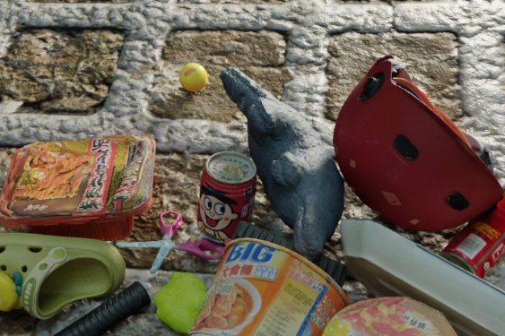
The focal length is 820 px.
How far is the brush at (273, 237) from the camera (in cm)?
93.9
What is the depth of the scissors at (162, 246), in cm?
98.2
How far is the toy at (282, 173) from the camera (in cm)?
98.3
